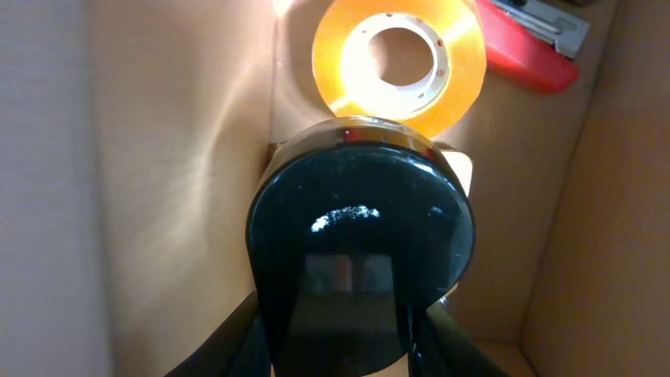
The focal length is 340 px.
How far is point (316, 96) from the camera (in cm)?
13.9
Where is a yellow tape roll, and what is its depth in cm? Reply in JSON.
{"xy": [429, 104], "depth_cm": 10.9}
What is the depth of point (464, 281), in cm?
15.6
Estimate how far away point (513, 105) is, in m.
0.135
